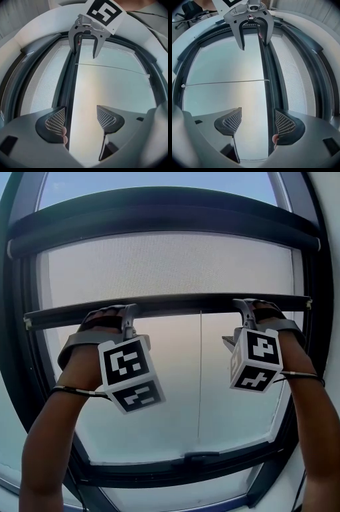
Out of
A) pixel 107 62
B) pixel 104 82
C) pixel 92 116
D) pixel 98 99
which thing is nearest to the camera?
pixel 92 116

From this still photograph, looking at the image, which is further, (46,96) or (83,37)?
(83,37)

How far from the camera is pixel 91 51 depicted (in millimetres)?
312

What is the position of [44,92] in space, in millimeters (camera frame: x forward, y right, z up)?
(178, -174, -36)

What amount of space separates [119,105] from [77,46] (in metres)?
0.281

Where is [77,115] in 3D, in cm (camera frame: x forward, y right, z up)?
(14.9, -2.0, -10.5)

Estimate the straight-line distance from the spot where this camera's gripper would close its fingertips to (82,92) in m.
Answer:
0.077

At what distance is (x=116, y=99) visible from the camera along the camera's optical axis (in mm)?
174

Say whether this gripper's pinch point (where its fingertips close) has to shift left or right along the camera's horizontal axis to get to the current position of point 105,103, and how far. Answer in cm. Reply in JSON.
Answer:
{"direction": "right", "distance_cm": 7.8}

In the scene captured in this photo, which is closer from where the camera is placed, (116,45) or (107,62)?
(107,62)

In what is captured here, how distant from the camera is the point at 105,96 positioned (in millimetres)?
179

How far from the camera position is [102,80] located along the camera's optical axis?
20.9 cm

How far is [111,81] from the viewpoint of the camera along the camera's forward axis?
20.8 centimetres

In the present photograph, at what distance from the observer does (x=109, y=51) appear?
32.9 centimetres

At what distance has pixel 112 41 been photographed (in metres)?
0.312

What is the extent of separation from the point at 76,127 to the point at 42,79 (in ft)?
0.865

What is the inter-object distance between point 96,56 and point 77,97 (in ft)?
0.568

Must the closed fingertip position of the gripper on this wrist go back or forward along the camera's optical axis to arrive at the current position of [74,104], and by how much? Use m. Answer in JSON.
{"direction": "forward", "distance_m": 0.054}

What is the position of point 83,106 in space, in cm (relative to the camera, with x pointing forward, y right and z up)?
(16.2, 0.0, -7.9)

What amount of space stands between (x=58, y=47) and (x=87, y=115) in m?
0.491

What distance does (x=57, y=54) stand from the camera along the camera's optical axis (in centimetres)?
29.8

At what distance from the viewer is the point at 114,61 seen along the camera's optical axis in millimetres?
272

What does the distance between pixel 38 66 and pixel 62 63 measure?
0.131 m

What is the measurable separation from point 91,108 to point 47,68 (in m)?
0.305

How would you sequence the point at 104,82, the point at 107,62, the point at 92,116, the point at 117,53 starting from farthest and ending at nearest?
1. the point at 117,53
2. the point at 107,62
3. the point at 104,82
4. the point at 92,116

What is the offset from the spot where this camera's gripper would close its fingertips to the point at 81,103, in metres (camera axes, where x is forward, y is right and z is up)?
(0.056, -0.009, -0.017)

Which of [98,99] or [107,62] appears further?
[107,62]
